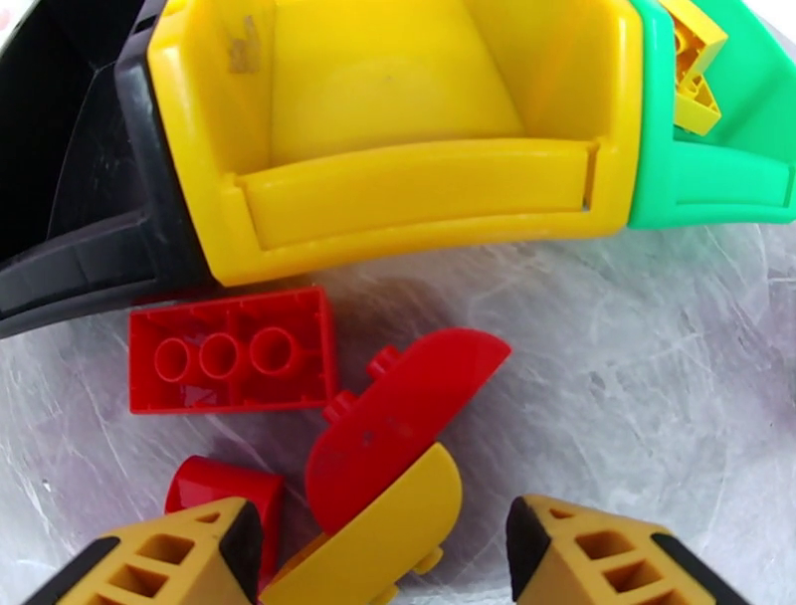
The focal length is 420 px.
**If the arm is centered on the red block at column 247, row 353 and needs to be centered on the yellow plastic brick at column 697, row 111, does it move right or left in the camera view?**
right

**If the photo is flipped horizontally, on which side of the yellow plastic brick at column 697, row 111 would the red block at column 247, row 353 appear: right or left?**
right

